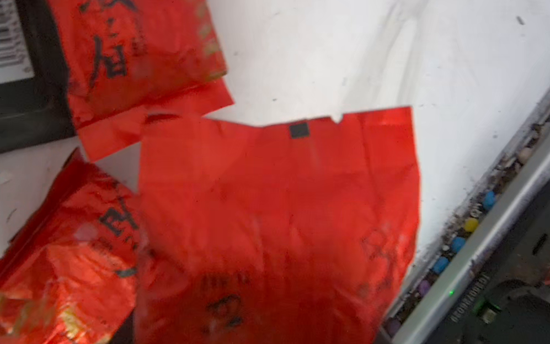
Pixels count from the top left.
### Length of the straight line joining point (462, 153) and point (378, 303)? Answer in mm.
176 mm.

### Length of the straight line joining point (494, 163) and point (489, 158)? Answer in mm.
8 mm.

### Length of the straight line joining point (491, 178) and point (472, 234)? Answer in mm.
35 mm.

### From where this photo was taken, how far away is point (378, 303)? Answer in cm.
7.3 cm.

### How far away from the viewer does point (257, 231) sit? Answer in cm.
6.6 cm.

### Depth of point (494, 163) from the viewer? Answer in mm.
237 mm.

